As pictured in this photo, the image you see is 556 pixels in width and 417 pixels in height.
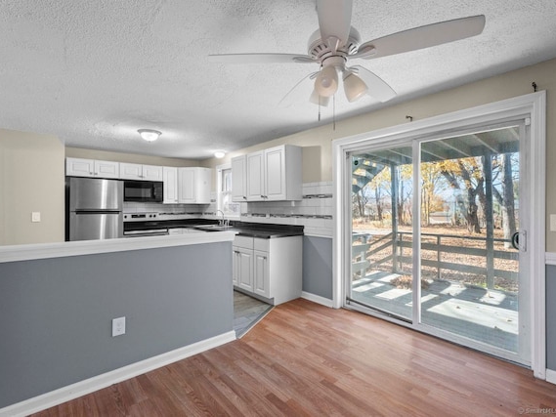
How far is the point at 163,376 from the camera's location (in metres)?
2.16

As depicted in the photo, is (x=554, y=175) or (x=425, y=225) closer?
(x=554, y=175)

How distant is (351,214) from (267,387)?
83.1 inches

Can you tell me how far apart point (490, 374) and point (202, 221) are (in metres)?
5.24

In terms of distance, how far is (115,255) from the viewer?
2108 mm

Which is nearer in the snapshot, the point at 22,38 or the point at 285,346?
the point at 22,38

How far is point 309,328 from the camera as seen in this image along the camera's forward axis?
294cm

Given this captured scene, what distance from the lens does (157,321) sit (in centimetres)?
231

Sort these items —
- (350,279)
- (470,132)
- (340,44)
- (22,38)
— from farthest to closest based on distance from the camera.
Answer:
(350,279), (470,132), (22,38), (340,44)

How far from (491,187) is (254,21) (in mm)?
2213

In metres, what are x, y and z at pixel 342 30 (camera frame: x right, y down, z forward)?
(0.27, -0.73, 1.22)

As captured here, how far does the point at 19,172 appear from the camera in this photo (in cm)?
391

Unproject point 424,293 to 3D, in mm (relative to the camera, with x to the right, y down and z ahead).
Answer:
(1427, 827, 2850)

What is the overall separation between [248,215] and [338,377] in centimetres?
317

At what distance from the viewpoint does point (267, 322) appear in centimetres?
312

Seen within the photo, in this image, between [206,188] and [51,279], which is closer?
[51,279]

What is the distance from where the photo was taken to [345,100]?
279cm

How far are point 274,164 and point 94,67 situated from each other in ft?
7.30

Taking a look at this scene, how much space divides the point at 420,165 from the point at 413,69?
38.3 inches

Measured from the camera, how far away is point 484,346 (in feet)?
7.95

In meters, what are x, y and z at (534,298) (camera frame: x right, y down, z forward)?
(1.84, 0.65, 2.08)

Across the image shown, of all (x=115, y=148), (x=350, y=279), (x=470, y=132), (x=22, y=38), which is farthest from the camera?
(x=115, y=148)

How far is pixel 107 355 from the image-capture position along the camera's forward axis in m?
2.09
